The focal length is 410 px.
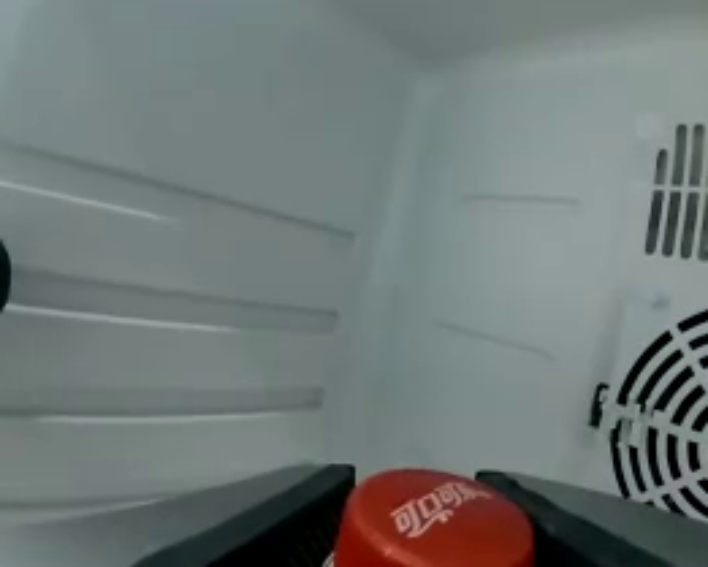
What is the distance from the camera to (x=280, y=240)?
19.8 cm

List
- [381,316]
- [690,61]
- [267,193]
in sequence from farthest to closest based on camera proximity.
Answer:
[381,316]
[267,193]
[690,61]

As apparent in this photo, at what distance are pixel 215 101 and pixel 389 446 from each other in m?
0.191

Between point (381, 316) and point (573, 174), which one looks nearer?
point (573, 174)

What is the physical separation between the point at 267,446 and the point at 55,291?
12.5 centimetres

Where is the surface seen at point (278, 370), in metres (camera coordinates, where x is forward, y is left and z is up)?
(0.208, 0.039, -0.044)

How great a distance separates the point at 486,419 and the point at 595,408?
0.167ft

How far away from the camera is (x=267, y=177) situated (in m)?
0.188

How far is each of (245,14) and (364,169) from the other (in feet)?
0.313

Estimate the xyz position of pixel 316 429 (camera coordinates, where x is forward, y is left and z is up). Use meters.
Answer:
(0.226, 0.022, -0.082)

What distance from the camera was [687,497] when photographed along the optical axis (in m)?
0.103

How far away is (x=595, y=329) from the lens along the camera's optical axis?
0.461 feet

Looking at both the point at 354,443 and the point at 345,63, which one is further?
the point at 354,443

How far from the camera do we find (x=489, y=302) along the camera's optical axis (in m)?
0.180

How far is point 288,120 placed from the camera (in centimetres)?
18.8

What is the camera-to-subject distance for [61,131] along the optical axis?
0.139 meters

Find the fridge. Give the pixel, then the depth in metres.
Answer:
(191, 104), 0.163 metres

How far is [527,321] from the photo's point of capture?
0.536ft
